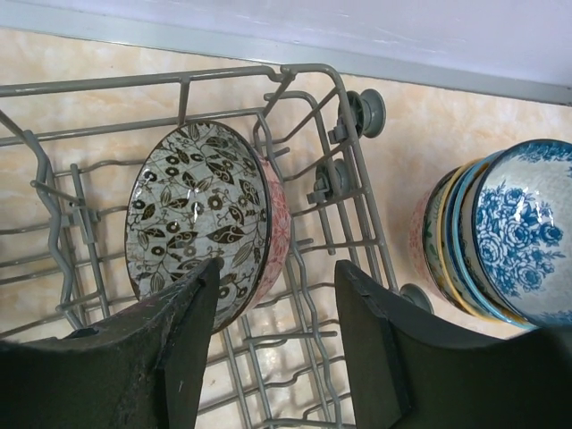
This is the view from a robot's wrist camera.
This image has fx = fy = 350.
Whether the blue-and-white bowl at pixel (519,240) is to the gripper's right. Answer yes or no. yes
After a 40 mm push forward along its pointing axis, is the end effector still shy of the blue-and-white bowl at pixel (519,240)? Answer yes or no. yes
